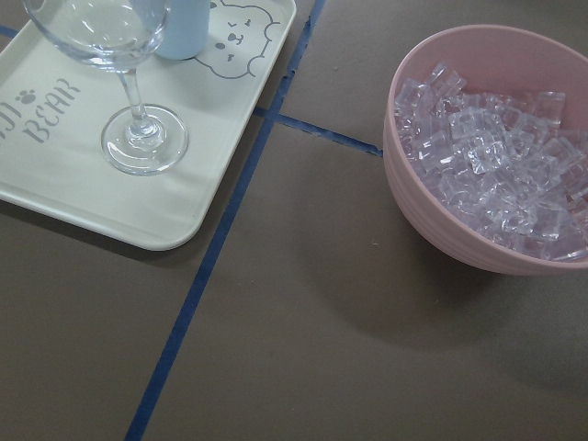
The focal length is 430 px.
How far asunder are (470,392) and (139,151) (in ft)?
1.044

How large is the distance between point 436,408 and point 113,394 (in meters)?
0.221

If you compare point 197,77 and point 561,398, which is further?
point 197,77

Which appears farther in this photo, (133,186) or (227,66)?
(227,66)

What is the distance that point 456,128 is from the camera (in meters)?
0.330

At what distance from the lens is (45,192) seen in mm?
333

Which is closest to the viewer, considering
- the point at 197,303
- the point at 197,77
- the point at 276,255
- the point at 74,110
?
the point at 197,303

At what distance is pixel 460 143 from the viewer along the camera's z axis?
324 mm

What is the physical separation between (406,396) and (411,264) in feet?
0.329

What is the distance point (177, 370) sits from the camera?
0.956 ft

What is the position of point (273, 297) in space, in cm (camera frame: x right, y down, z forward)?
(-1.6, 5.6, 32.0)

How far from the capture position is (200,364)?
11.61 inches

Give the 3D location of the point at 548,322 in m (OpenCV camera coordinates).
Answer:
(0.201, 0.079, 0.338)

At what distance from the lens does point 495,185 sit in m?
0.306

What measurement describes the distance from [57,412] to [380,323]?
227 mm

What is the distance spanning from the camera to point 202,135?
0.372 metres

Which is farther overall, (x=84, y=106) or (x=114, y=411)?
(x=84, y=106)

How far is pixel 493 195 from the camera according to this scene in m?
0.301

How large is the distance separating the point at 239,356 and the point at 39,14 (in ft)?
0.792

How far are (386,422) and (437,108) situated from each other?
23.6 cm

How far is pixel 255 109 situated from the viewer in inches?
15.41

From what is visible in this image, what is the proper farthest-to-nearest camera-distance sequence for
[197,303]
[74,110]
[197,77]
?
[197,77] > [74,110] > [197,303]

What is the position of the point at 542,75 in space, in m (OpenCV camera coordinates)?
(0.204, -0.121, 0.351)
